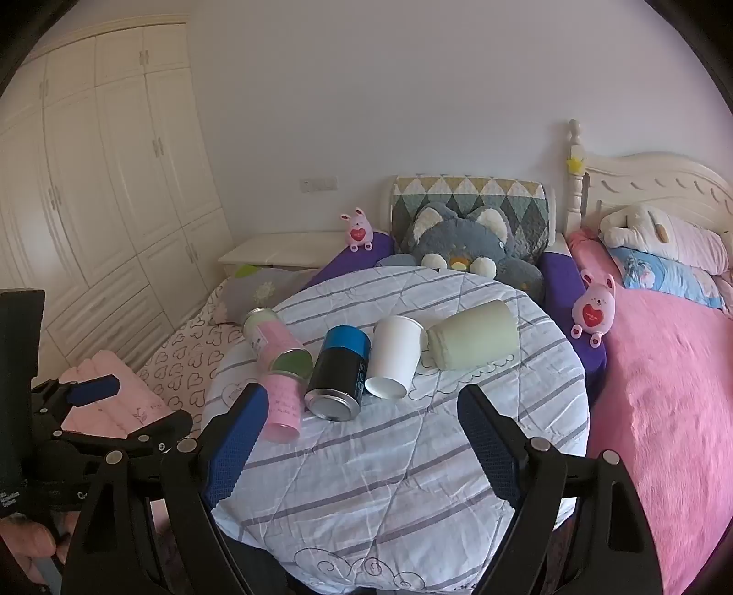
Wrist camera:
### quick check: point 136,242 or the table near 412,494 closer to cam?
the table near 412,494

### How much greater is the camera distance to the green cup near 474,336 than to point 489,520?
roughly 13.7 cm

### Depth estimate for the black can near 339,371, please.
roughly 31.4 cm

